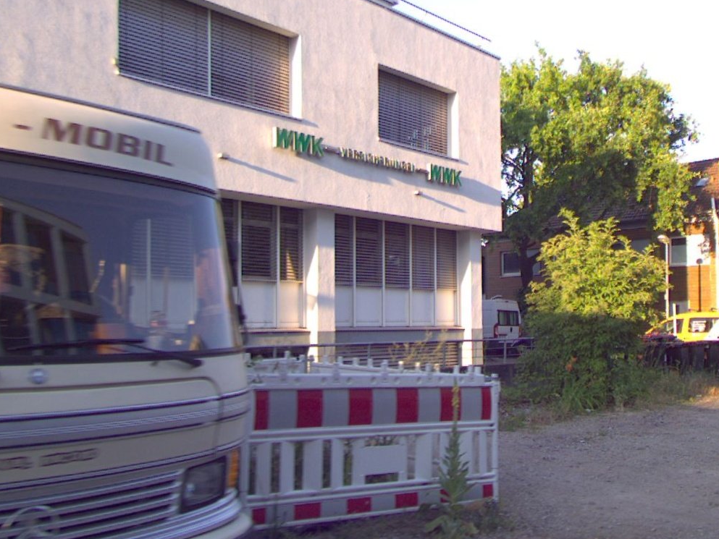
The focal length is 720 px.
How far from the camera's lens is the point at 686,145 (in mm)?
32695

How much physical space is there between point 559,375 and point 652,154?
60.5 feet

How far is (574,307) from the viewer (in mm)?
11589

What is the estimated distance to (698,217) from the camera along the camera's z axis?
3139 cm

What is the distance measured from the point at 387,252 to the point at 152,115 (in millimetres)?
14640

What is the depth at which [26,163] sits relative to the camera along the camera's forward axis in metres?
2.98

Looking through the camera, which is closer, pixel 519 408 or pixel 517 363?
pixel 519 408

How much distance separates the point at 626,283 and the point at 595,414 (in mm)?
2530

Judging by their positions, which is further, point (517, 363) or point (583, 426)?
point (517, 363)

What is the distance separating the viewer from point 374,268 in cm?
1770

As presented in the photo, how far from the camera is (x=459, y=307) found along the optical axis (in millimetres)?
19888

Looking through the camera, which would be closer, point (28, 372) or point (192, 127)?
point (28, 372)

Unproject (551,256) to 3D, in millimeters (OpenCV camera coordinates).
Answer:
(3315, -212, 12230)

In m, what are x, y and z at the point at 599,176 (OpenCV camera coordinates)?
(9.23, -3.39, 27.25)

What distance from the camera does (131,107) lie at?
3345 mm

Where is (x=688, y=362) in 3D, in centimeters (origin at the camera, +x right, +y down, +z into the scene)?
(679, 184, 1442)

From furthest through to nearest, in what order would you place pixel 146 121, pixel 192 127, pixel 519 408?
pixel 519 408 > pixel 192 127 > pixel 146 121

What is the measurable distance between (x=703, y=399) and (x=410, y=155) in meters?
8.72

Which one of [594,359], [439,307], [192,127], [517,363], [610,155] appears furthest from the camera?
[610,155]

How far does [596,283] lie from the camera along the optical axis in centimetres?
1178

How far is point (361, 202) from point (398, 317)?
135 inches

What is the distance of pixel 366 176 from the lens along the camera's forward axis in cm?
1648

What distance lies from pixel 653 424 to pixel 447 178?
32.5 feet
